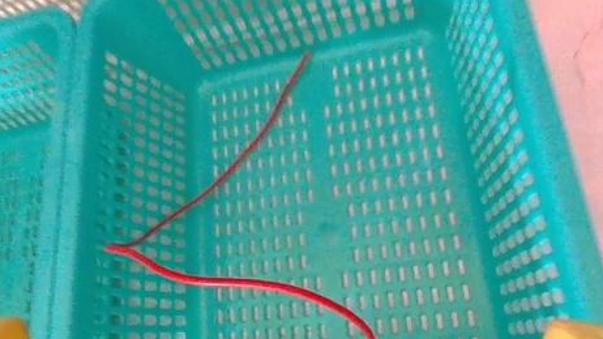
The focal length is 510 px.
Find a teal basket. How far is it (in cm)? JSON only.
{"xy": [409, 191], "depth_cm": 33.5}
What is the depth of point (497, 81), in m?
0.26
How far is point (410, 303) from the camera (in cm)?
31.4
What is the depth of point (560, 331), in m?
0.09
